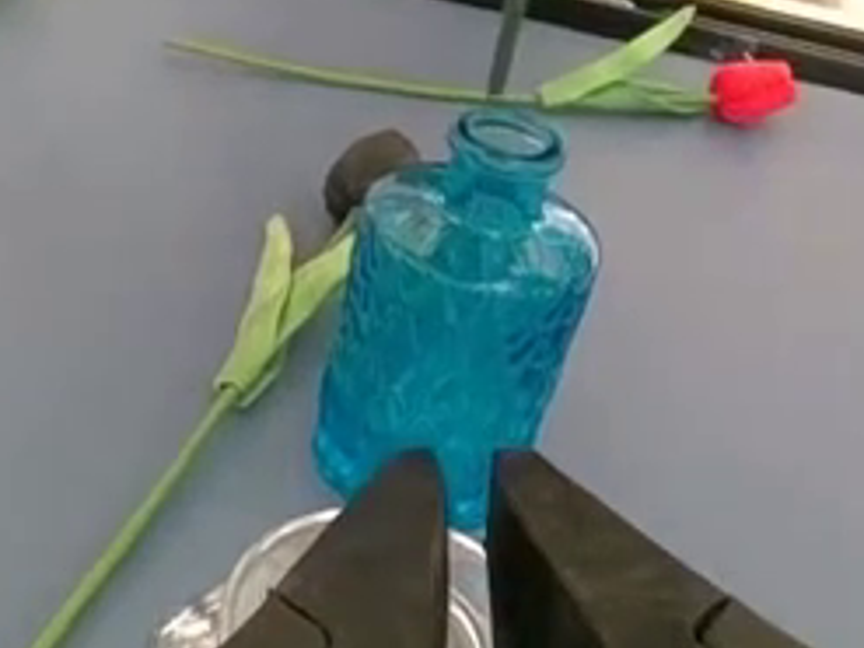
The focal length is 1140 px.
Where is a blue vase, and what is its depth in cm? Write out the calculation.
Position in the image: (473, 250)
Opposite edges: (352, 281), (567, 344)
Apparent size = √((567 − 352)² + (344 − 281)²) = 224 px
True size ≈ 6.1 cm
Depth = focal length × true size ÷ apparent size = 1140 × 6.1 ÷ 224 = 31.0 cm
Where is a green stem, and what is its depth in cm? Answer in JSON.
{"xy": [131, 530], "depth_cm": 29.4}
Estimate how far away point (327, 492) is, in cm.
32.3
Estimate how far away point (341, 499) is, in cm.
32.3
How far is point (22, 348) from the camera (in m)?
0.35
